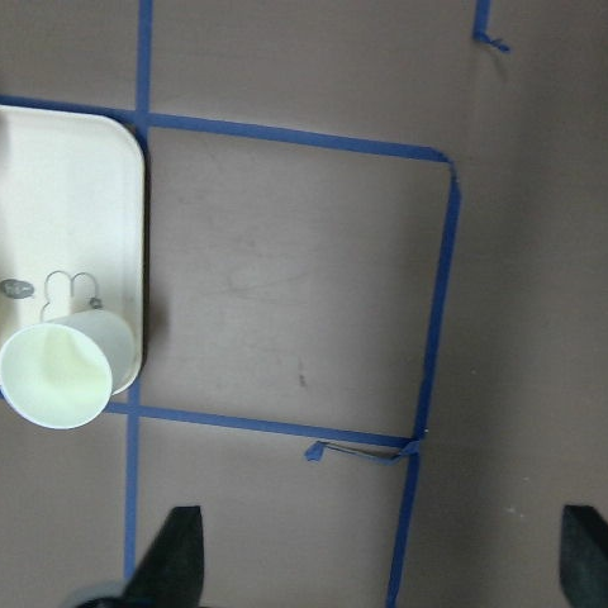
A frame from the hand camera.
Question: By how much, and which way, is the cup seen at <63, 366> off to the side of the gripper? Roughly is fine. Tell me briefly.
Answer: About 0.24 m to the left, I think.

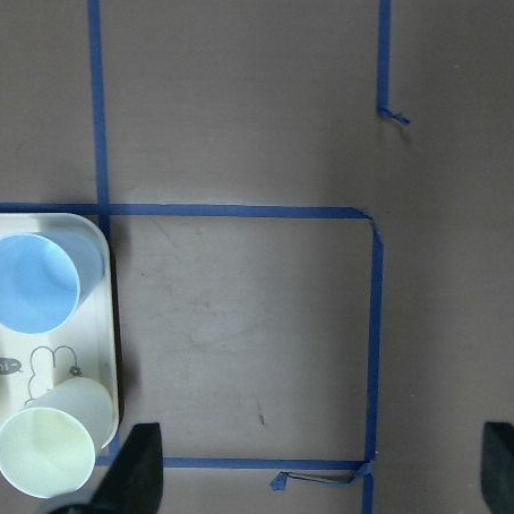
Question: By how much, and which way, is the cup seen at <35, 276> off to the side of the gripper? Roughly is fine. Tell me briefly.
Answer: About 0.23 m to the left, I think.

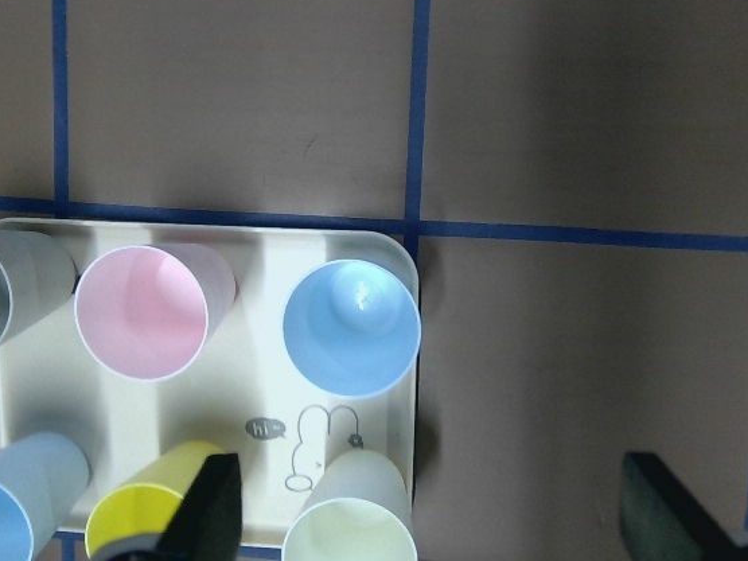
Question: By how much, and which way, is the cup seen at <15, 494> off to the side of the gripper? Roughly is fine. Tell me briefly.
Answer: About 0.23 m to the left, I think.

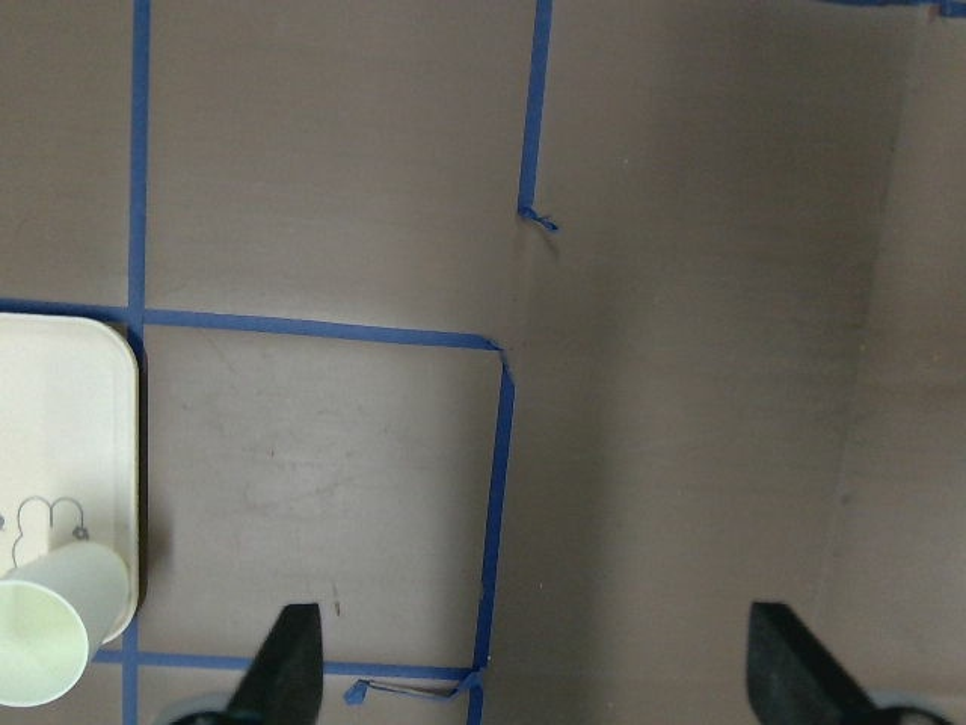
Question: By how much, and which way, is the cup off to the side of the gripper? Roughly is fine. Tell me briefly.
Answer: About 0.29 m to the left, I think.

